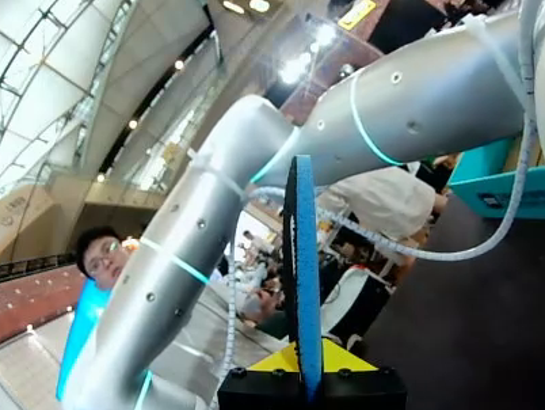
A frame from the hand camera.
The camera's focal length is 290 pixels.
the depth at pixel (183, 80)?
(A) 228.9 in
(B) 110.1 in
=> A
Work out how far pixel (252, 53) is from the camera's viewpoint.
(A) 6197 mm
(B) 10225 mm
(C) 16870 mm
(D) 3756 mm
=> A
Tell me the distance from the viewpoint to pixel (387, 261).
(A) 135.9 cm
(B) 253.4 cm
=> B
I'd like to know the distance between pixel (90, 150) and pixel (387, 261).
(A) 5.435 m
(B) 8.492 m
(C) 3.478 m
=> A
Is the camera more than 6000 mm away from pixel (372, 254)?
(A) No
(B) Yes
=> A
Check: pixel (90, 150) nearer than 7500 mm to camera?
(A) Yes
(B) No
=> A
